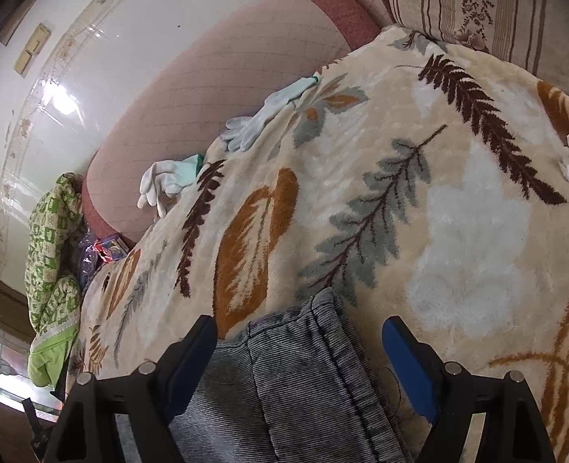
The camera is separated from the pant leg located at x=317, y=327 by 13.9 cm.
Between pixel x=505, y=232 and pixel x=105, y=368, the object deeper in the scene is pixel x=105, y=368.
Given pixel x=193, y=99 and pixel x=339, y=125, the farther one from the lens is pixel x=193, y=99.
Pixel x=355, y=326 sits 14.5 cm from the camera.
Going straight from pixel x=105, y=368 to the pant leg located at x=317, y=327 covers 44.9 cm.
